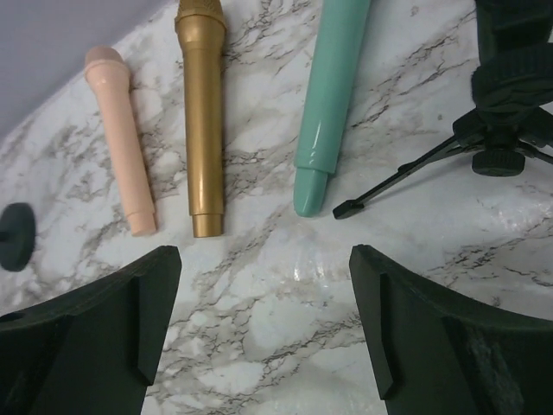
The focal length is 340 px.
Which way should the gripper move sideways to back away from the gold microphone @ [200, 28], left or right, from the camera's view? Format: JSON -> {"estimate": "right"}
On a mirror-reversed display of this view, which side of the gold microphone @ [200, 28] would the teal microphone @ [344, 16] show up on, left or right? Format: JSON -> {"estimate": "left"}
